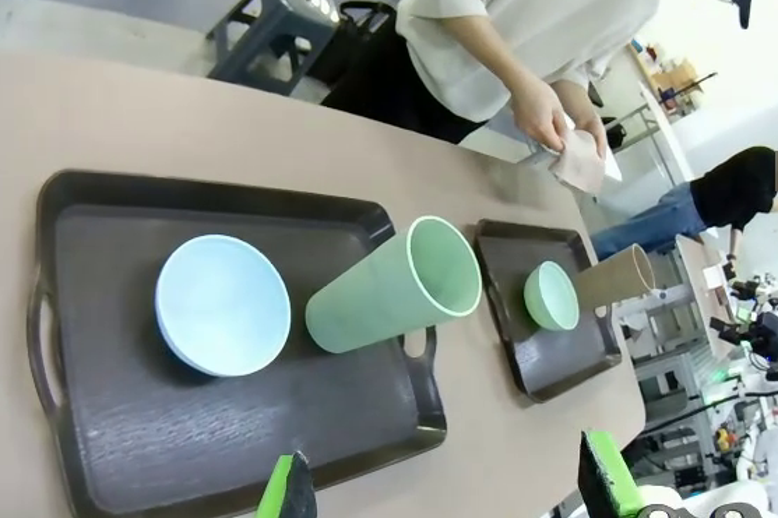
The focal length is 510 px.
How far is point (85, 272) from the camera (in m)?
0.354
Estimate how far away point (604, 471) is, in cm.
10.5
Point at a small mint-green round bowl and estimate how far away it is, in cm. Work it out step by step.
Location: (551, 298)
Endpoints: (541, 262), (558, 330)
Apparent size = sqrt((558 - 541)^2 + (330 - 262)^2) = 70 px
Real size ≈ 11.4 cm
Depth = focal length * real size / apparent size = 510 * 11.4 / 70 = 83.1 cm
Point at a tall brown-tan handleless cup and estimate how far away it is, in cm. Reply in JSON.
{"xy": [619, 278], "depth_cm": 79.0}
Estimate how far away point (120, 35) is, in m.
1.375
